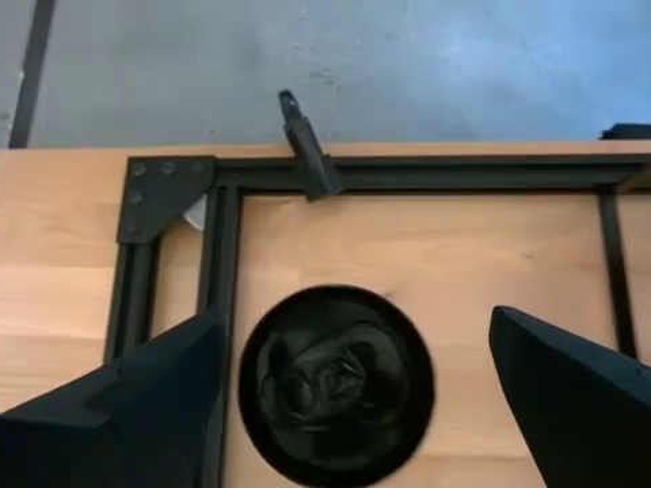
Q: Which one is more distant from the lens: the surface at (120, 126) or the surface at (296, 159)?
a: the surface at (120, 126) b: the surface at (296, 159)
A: a
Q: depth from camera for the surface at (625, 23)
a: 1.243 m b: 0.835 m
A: a
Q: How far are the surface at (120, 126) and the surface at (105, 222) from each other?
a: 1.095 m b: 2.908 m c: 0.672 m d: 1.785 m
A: a
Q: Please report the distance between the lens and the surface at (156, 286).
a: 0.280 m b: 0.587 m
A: a
